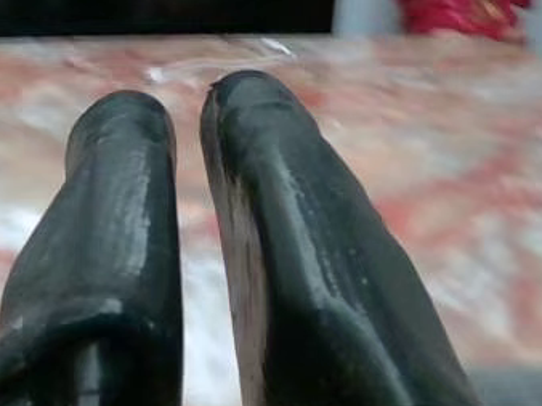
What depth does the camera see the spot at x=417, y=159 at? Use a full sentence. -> The range from the camera to the spot at x=417, y=159 is 510 millimetres.
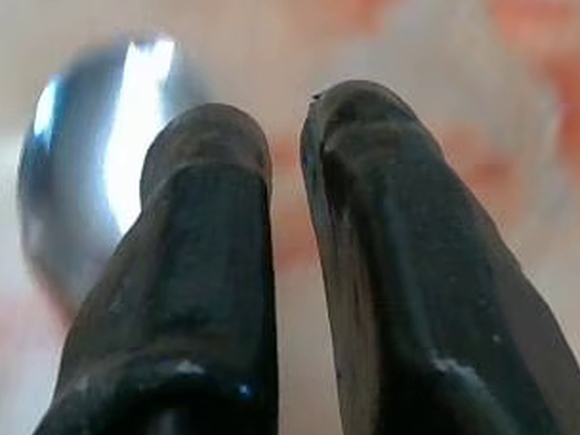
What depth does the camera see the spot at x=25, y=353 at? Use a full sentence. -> The range from the camera to the spot at x=25, y=353 is 142 millimetres.
